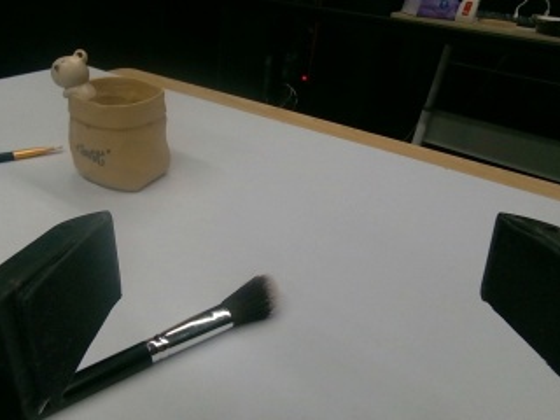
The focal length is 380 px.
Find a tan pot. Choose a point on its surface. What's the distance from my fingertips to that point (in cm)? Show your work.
Where the fingertips would meet: at (295, 232), depth ≈ 11.2 cm
Tan pot: at (119, 153), depth ≈ 30.3 cm
Ahead = object depth − fingertip depth = 30.3 − 11.2 = 19.1 cm
Right of the fingertips ≈ -12.5 cm
Down from the fingertips ≈ -5.2 cm
Straight-line distance = √(ahead² + right² + down²) = √(19.1² + (-12.5)² + (-5.2)²) = 23.4 cm
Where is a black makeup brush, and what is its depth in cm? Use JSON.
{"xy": [249, 305], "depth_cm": 21.3}
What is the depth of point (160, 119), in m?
0.31
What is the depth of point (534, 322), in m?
0.08
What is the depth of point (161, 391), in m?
0.18
